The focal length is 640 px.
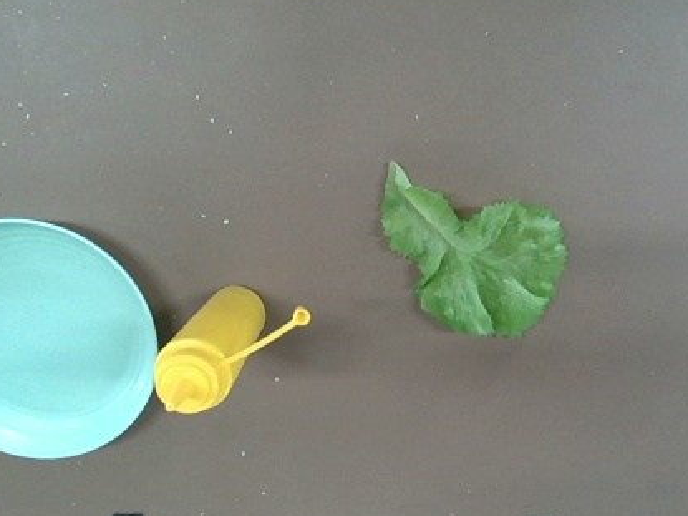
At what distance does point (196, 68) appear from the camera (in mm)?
492

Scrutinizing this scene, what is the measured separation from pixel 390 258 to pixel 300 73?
156 mm

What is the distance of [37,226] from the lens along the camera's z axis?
496 millimetres

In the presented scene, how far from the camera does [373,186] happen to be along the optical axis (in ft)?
1.658

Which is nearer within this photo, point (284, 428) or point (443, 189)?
point (443, 189)

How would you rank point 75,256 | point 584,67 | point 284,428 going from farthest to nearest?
point 284,428
point 75,256
point 584,67

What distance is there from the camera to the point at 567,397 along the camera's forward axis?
535mm

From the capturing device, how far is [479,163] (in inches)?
19.65

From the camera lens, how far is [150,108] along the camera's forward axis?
1.636 ft

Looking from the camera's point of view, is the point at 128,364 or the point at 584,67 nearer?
the point at 584,67

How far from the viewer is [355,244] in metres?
0.515

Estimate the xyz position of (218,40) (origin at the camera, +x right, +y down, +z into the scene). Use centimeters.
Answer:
(-9.2, -15.9, 48.7)

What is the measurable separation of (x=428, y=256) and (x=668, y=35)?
244mm

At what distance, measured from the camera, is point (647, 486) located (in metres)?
0.550

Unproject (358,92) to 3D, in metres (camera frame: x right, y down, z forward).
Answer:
(0.012, -0.124, 0.491)

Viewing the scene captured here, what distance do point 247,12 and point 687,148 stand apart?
1.149 ft

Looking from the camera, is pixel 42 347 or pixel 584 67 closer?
pixel 584 67

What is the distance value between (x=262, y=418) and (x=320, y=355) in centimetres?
7.6

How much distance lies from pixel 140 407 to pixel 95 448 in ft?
0.178

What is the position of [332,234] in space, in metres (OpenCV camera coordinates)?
(-0.009, -0.018, 0.514)

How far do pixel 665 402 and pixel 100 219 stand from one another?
1.624 feet

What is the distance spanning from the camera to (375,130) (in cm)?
49.7

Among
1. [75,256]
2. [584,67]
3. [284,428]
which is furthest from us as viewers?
[284,428]
